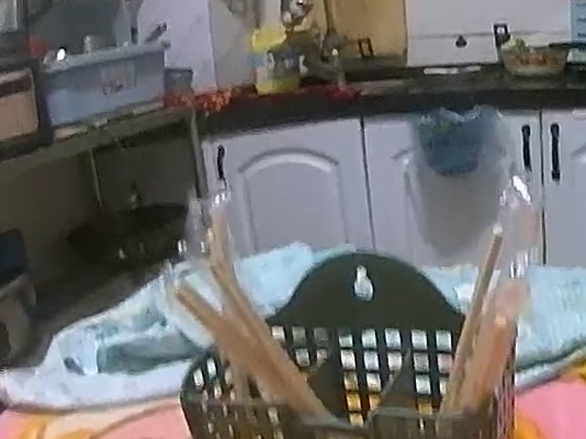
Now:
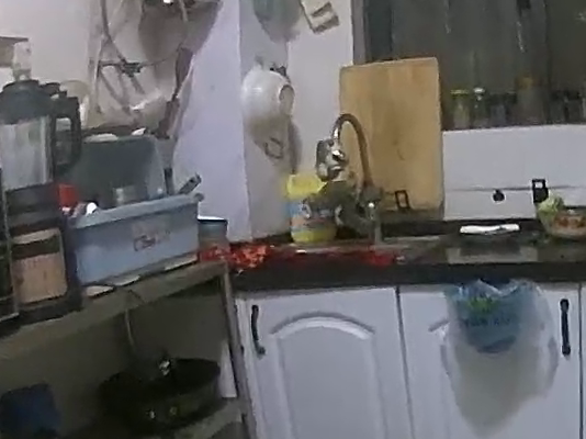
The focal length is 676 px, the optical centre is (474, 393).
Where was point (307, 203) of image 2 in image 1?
[272, 54]
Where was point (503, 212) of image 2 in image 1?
[465, 57]
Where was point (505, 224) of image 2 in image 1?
[467, 67]
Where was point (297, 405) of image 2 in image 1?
[264, 242]
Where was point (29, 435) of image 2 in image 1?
[0, 273]
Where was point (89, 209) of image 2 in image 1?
[59, 55]
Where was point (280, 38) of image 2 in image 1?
out of view
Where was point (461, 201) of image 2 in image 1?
[424, 47]
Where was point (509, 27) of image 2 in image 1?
out of view
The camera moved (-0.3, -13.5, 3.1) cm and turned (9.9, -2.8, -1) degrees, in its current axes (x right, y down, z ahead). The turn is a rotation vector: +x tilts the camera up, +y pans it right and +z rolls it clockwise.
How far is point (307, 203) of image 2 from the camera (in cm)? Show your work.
Match in image 1: (272, 54)
Lens distortion: too large to triangulate
Depth by eye ≈ 193.5 cm
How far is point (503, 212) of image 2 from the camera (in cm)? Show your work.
Match in image 1: (465, 57)
Lens distortion: too large to triangulate
Depth by eye ≈ 195.0 cm
